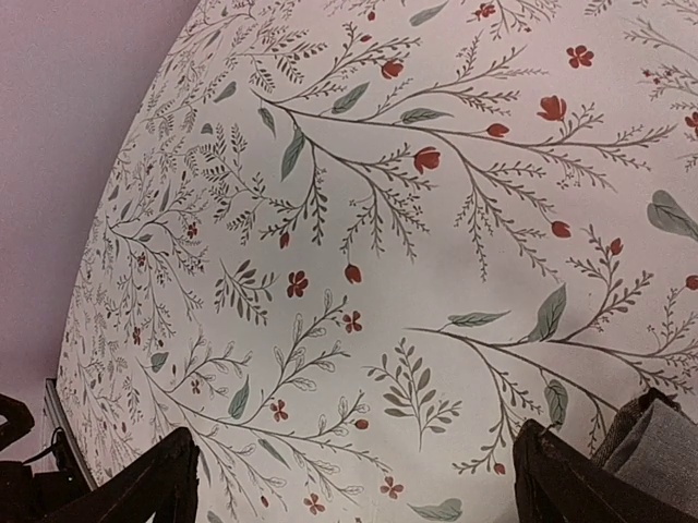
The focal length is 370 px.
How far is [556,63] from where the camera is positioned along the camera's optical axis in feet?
0.53

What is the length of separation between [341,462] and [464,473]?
0.225 ft

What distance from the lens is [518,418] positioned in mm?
146

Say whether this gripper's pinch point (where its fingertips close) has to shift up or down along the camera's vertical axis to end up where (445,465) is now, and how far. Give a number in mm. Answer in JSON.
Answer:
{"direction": "down", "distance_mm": 48}

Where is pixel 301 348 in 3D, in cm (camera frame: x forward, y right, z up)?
(21.3, -2.9, -5.2)

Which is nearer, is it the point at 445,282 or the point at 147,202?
the point at 445,282

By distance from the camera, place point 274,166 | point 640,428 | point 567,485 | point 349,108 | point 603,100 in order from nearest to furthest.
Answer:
point 567,485
point 640,428
point 603,100
point 349,108
point 274,166

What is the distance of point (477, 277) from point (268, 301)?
5.11 inches

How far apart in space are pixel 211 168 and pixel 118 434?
29.8 centimetres

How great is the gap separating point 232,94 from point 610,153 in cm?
29.8

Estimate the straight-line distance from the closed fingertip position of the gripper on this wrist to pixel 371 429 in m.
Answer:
0.10

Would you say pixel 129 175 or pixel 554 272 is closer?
pixel 554 272

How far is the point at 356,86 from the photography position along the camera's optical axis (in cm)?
23.0

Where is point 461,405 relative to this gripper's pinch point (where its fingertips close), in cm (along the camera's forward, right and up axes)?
(6.7, 5.1, -1.6)

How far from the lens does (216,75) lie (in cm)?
33.0

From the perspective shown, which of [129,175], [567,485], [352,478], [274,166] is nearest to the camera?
[567,485]

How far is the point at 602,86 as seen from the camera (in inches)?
5.81

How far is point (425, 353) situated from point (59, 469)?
0.61 m

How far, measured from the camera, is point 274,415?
0.704ft

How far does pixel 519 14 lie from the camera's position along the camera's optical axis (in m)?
0.18

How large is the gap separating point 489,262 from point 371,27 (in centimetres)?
19.0

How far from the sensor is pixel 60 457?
0.39m

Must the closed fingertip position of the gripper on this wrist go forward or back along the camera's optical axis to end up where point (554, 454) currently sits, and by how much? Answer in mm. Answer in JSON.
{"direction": "back", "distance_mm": 23}

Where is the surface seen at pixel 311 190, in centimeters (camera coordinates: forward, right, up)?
(23.2, -2.5, 4.4)

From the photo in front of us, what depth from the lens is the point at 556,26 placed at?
16.4 cm

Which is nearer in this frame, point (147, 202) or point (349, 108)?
point (349, 108)

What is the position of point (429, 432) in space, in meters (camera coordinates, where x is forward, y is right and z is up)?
(0.165, 0.038, -0.084)
